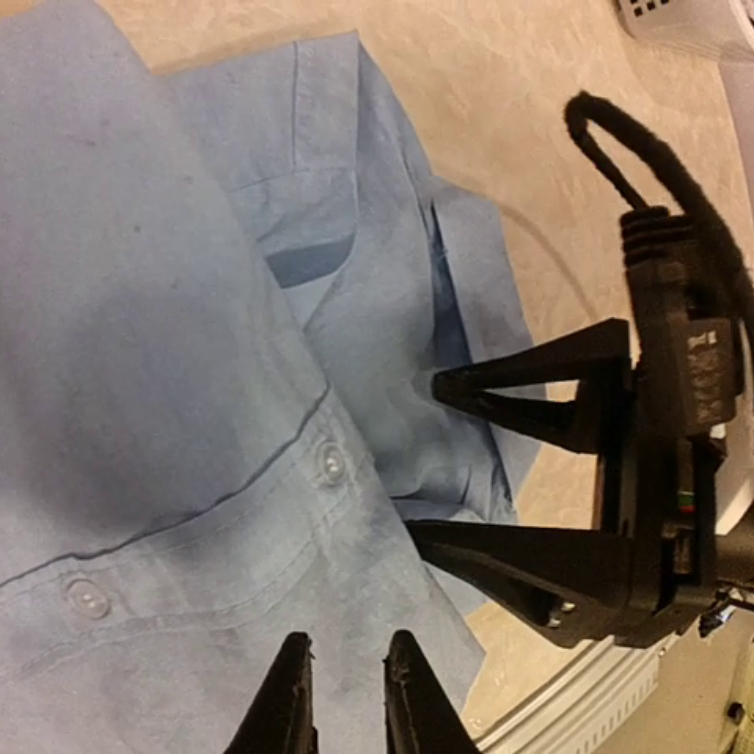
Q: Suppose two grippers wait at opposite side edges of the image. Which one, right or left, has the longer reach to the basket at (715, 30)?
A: Left.
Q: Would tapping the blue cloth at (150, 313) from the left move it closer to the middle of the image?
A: Yes.
